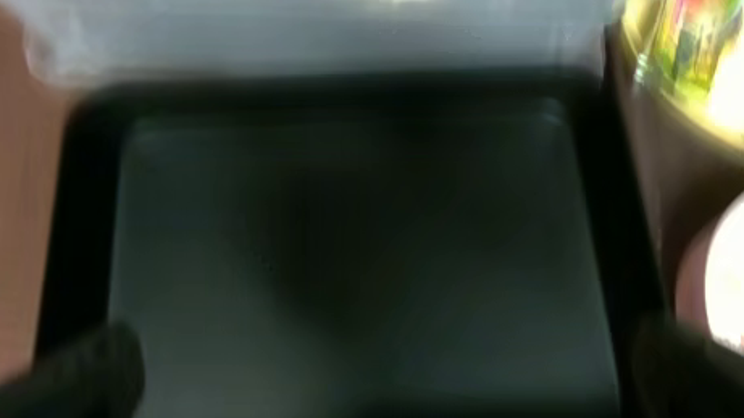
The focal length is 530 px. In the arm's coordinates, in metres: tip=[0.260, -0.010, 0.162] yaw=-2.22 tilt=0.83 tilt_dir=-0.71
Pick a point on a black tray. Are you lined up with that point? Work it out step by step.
Black tray: at (359, 241)
Where the gripper would land if lowered vertically: (355, 355)
Gap right in the picture ≈ -0.001 m
Gap up in the picture ≈ 0.056 m
Picture right, in the arm's axes = (cos(yaw), sin(yaw)) = (cos(-2.22), sin(-2.22)) = (-0.605, -0.797)
Picture up, in the arm's axes = (-sin(yaw), cos(yaw)) = (0.797, -0.605)
Move = gap right · picture right + gap up · picture up = -0.001 · (-0.605, -0.797) + 0.056 · (0.797, -0.605) = (0.045, -0.033) m
Target = tip + move = (0.260, -0.010) + (0.045, -0.033) = (0.305, -0.043) m
Length of the move = √(0.045² + (-0.033)²) = 0.056 m
Lined up (within 0.02 m)? 0.056 ≥ 0.02, so no
